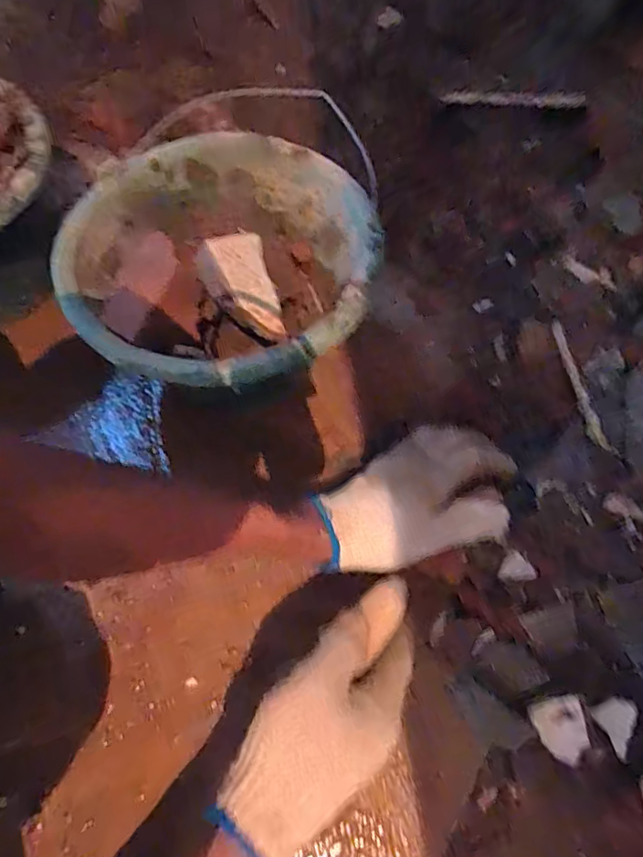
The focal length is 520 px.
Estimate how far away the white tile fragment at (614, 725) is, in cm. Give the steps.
Opposite edges: (591, 707), (627, 761)
Actual size ≈ 5.2 cm
Apparent size = √((627 - 591)² + (761 - 707)²) = 65 px
Depth = focal length · actual size / apparent size = 520 · 5.2 / 65 = 41.6 cm
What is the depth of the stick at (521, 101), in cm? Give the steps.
Opposite edges: (438, 98), (586, 101)
Actual size ≈ 15.3 cm
Apparent size = √((586 - 438)² + (101 - 98)²) = 148 px
Depth = focal length · actual size / apparent size = 520 · 15.3 / 148 = 53.8 cm
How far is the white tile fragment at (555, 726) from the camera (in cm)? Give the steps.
Opposite edges: (548, 697), (575, 767)
Actual size ≈ 6.0 cm
Apparent size = √((575 - 548)² + (767 - 697)²) = 75 px
Depth = focal length · actual size / apparent size = 520 · 6.0 / 75 = 41.6 cm
